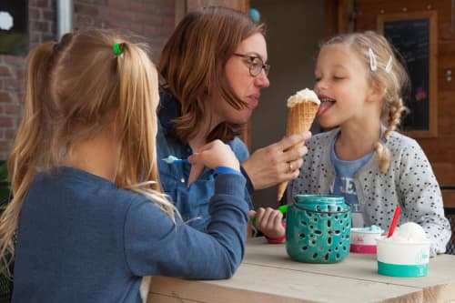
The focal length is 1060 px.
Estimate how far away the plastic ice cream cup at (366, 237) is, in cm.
188.6
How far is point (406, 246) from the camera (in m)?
1.669
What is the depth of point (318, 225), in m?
1.753
